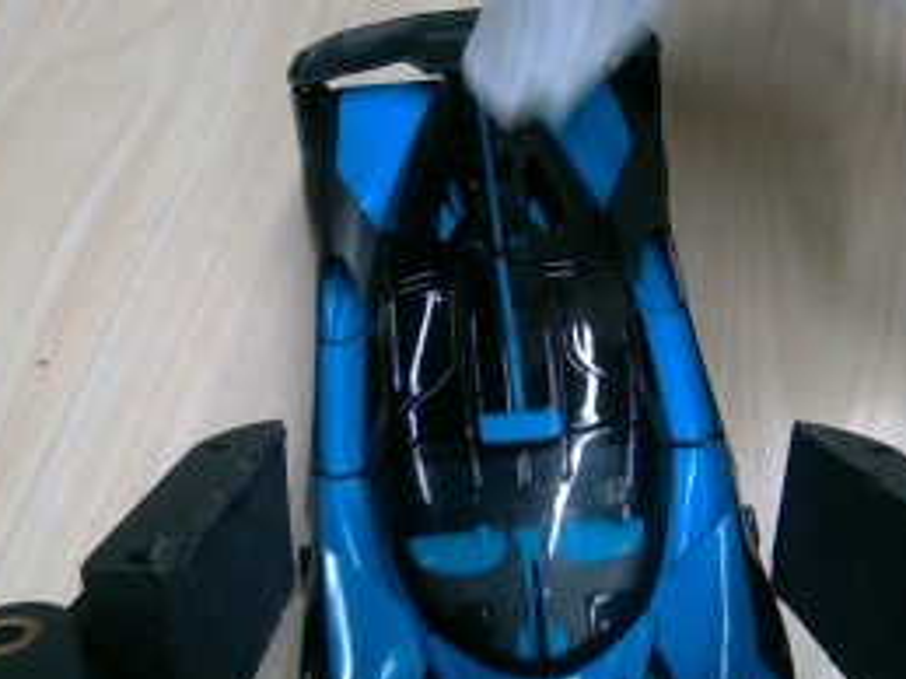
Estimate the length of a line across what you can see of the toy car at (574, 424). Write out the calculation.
Real size ≈ 5.1 cm
Opposite edges: (315, 428), (717, 422)
Size in the image = √((717 - 315)² + (428 - 422)²) = 402 px
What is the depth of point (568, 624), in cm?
8.6
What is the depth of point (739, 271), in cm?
15.5
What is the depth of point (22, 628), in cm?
6.5
